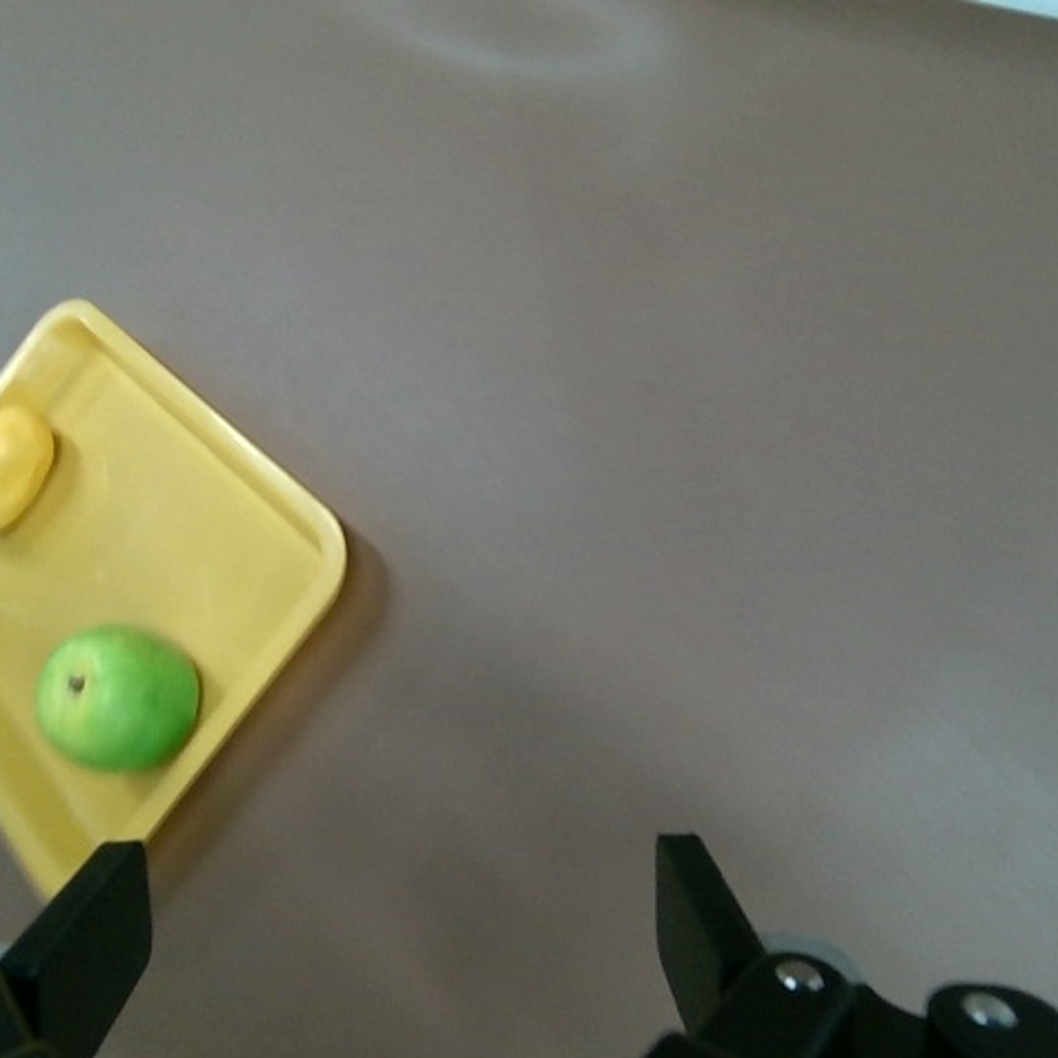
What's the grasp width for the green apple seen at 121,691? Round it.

Probably around 3 inches.

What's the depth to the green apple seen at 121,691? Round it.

The green apple seen at 121,691 sits about 18 inches away.

